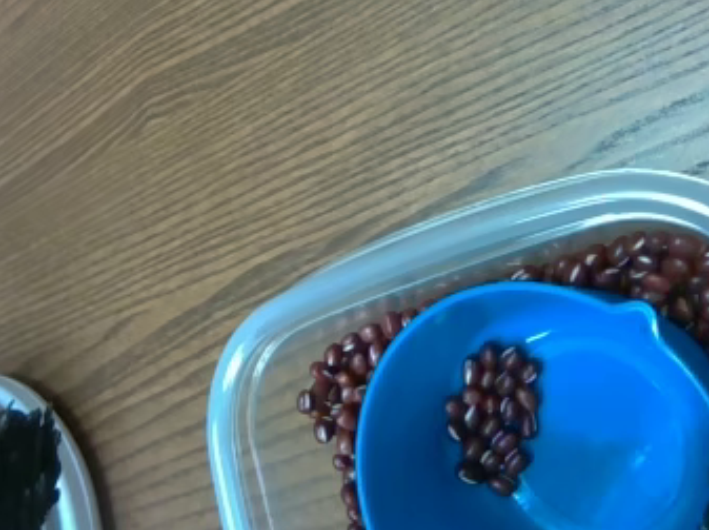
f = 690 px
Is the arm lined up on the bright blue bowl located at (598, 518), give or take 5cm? Nope.
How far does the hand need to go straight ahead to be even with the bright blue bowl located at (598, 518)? The bright blue bowl located at (598, 518) is 5.6cm ahead.
